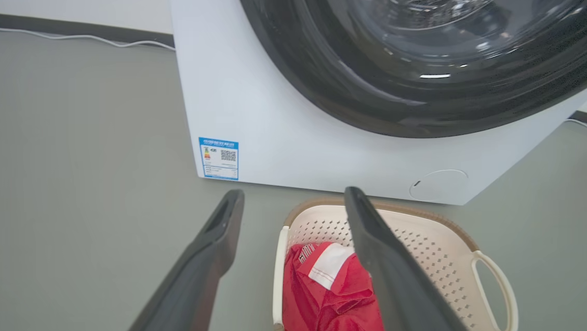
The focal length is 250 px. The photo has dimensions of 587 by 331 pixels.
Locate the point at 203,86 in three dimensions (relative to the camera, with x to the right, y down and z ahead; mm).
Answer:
(-143, -125, 409)

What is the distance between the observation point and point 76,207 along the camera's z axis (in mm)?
476

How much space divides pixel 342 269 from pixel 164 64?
83.9 cm

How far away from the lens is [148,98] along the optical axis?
28.43 inches

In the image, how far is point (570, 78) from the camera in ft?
1.06

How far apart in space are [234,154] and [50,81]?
2.015 ft

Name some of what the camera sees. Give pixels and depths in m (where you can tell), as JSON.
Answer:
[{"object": "cable", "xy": [85, 36]}, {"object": "basket", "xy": [434, 238], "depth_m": 0.411}]

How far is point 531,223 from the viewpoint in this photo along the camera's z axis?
0.67 meters

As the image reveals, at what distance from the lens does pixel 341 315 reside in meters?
0.35

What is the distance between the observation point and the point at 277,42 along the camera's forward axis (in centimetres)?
31.4

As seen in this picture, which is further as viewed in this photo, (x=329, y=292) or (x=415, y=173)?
(x=415, y=173)

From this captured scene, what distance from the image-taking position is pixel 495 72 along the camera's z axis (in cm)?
34.1

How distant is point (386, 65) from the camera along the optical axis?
348 mm

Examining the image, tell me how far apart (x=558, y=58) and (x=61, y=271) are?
31.36 inches

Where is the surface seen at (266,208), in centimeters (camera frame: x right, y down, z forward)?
(-5.8, 9.1, 54.0)

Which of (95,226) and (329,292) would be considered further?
(95,226)

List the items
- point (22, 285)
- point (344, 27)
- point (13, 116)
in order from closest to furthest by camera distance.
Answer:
point (344, 27) < point (22, 285) < point (13, 116)

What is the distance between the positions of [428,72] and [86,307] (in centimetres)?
61.4
